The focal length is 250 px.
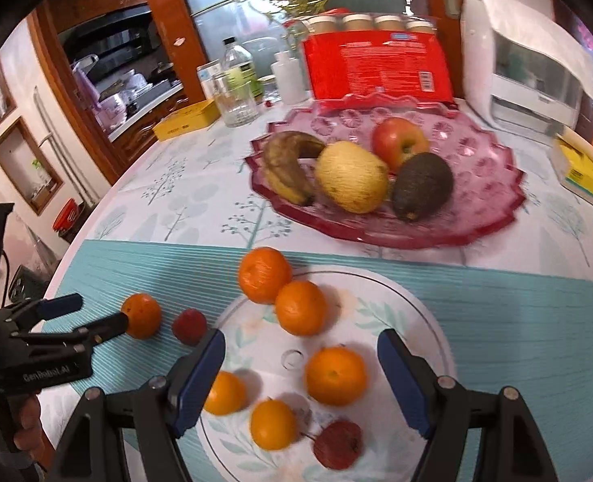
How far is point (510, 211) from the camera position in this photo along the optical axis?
0.127 metres

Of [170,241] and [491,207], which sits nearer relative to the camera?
[491,207]

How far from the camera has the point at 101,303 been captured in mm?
247

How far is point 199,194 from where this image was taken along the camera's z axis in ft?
1.092

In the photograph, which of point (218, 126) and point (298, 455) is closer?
point (298, 455)

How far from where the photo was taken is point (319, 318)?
0.158 metres

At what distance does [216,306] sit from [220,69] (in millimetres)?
654

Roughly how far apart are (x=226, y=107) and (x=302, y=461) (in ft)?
1.801

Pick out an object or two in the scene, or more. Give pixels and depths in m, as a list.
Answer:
- plate (402, 310): 0.173 m

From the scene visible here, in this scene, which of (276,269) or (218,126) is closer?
(276,269)

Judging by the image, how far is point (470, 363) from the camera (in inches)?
5.20

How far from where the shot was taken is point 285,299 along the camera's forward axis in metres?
0.164

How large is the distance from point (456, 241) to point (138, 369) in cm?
28.4

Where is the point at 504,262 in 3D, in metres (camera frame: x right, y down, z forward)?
(0.197, 0.015, 0.173)

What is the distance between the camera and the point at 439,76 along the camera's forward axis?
0.338m

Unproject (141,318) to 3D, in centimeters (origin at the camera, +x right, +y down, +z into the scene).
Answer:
(-14.0, 6.6, 18.3)

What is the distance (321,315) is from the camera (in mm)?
159

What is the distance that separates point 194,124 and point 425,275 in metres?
0.588
